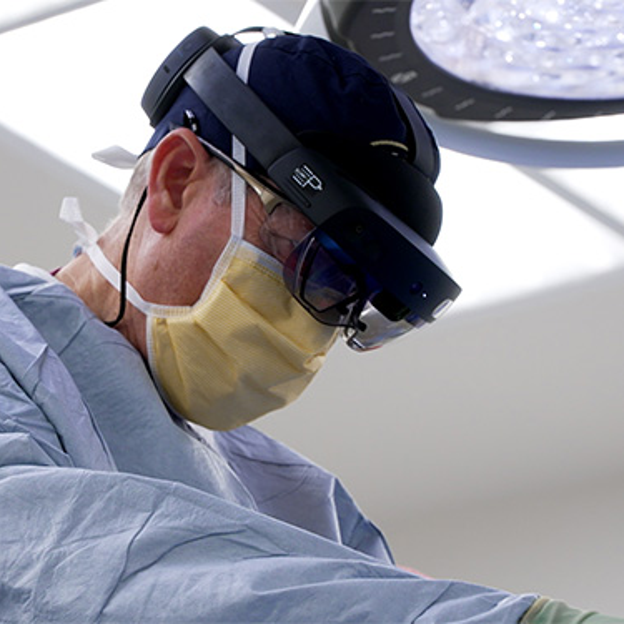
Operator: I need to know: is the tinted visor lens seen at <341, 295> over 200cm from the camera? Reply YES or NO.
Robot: NO
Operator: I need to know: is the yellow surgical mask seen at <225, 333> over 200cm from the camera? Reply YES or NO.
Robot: NO
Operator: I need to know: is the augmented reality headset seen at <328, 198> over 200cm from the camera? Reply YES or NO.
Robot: NO
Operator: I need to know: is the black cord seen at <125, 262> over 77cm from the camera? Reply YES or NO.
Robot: YES
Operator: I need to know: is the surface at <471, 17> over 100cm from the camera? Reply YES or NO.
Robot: YES
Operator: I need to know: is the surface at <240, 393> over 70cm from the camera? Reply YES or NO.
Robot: YES
